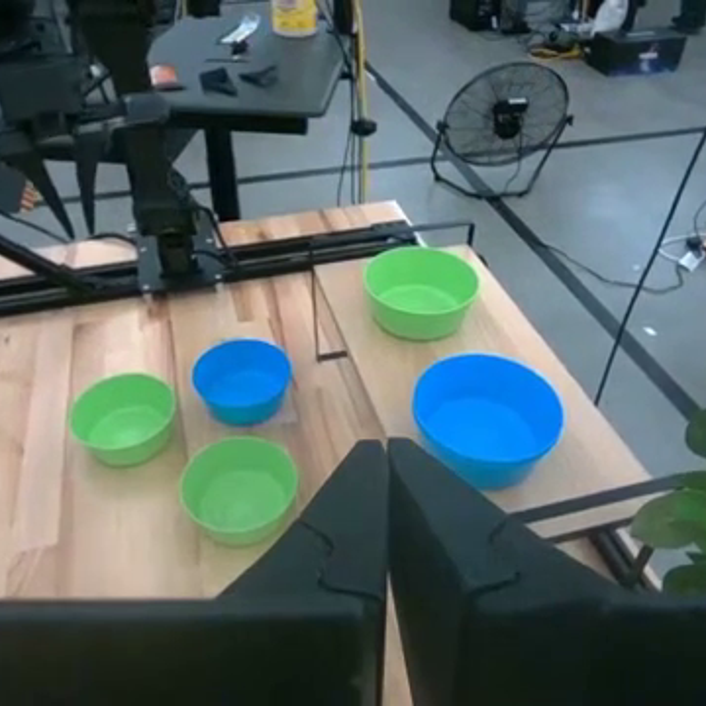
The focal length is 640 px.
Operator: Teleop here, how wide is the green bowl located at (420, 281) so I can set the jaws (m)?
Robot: 0.111 meters, roughly.
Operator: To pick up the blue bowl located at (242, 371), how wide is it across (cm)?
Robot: 11.7 centimeters
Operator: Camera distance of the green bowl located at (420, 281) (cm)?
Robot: 70.0 centimeters or so.
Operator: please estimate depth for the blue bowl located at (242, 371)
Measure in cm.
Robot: Roughly 82.3 centimeters.
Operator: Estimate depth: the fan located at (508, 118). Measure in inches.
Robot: 111.2 inches from the camera.
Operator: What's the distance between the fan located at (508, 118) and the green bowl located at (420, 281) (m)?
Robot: roughly 2.446 meters
